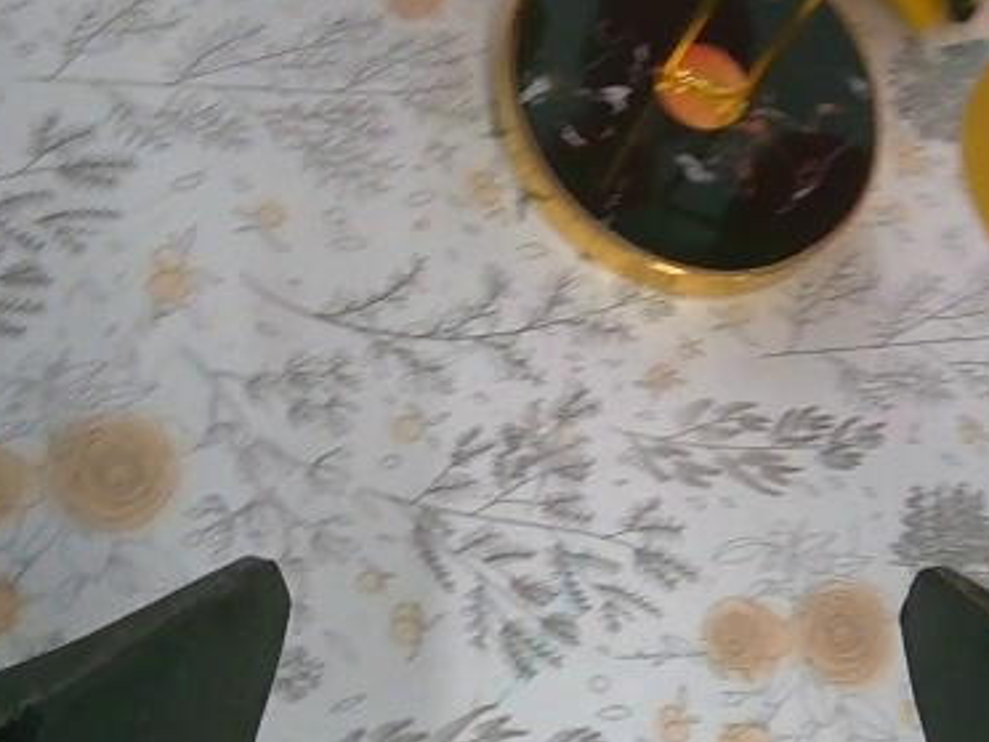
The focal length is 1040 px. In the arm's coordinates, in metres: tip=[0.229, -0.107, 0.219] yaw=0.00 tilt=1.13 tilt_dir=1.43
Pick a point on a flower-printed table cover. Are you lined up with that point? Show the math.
Flower-printed table cover: pixel (160, 277)
Spot straight below the gripper: (417, 653)
Gap right in the image ≈ -0.091 m
Gap up in the image ≈ 0.123 m
Image right, in the arm's axes = (cos(yaw), sin(yaw)) = (cos(0.00), sin(0.00)) = (1.000, 0.000)
Image up, in the arm's axes = (-sin(yaw), cos(yaw)) = (0.000, 1.000)
Move = gap right · image right + gap up · image up = -0.091 · (1.000, 0.000) + 0.123 · (0.000, 1.000) = (-0.091, 0.123) m
New position = tip + move = (0.229, -0.107) + (-0.091, 0.123) = (0.138, 0.016) m
Distance to move = √((-0.091)² + 0.123²) = 0.153 m
Lined up (within 0.02 m)? 0.153 ≥ 0.02, so no
